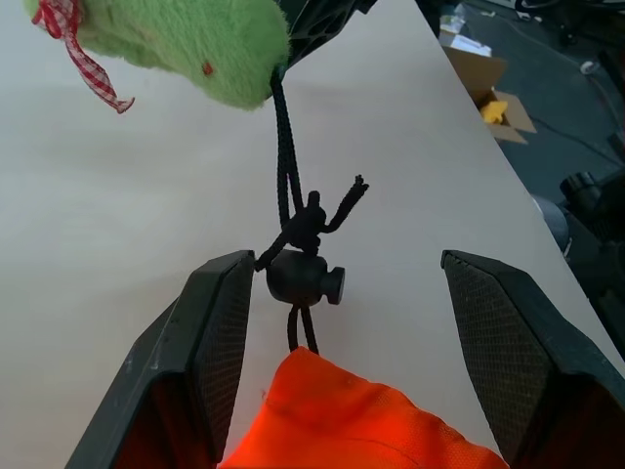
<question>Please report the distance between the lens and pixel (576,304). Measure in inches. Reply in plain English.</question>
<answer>The estimated depth of pixel (576,304) from the camera is 6.7 inches.</answer>
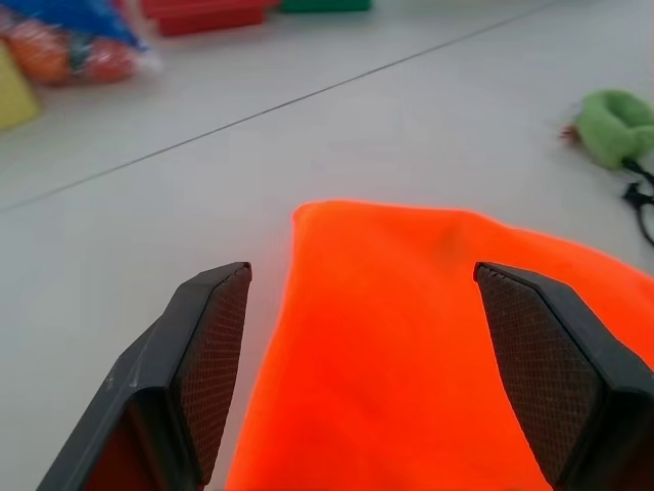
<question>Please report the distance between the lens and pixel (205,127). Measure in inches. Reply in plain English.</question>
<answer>The estimated depth of pixel (205,127) from the camera is 10.5 inches.</answer>
